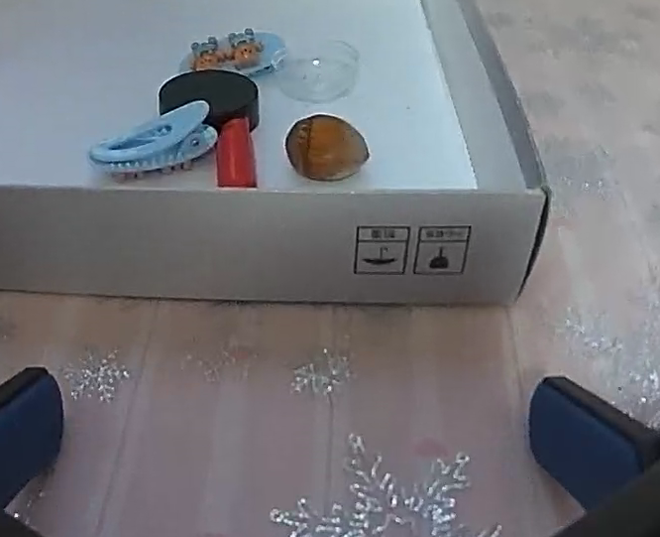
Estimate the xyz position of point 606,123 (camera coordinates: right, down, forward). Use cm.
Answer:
(10.2, -5.2, 25.4)

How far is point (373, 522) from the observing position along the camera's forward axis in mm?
140

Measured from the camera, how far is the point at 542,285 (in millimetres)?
191

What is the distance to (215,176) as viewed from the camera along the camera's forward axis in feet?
0.721

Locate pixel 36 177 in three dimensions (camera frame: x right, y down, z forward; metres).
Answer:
(-0.093, -0.028, 0.219)

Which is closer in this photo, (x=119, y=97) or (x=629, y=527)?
(x=629, y=527)

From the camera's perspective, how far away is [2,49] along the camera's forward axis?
28.6 centimetres

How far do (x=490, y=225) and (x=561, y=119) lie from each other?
11.0cm

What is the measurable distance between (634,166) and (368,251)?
11.9cm

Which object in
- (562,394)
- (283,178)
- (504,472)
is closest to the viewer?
(562,394)

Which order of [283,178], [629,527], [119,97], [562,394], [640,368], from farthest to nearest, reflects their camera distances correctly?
[119,97]
[283,178]
[640,368]
[562,394]
[629,527]

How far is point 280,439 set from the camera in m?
0.155

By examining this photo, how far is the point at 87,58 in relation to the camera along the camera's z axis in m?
0.278

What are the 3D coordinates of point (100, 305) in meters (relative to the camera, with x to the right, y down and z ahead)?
(-0.057, 0.010, 0.179)

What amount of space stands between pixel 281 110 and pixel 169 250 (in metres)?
0.098

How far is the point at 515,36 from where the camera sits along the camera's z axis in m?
0.308

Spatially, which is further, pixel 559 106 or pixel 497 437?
pixel 559 106

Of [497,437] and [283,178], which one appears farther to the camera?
[283,178]

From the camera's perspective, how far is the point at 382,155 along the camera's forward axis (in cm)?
23.2

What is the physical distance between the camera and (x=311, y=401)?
0.532 feet

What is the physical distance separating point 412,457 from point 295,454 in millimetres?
25

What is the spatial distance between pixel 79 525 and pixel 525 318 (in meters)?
0.116

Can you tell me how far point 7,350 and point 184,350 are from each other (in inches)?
1.73
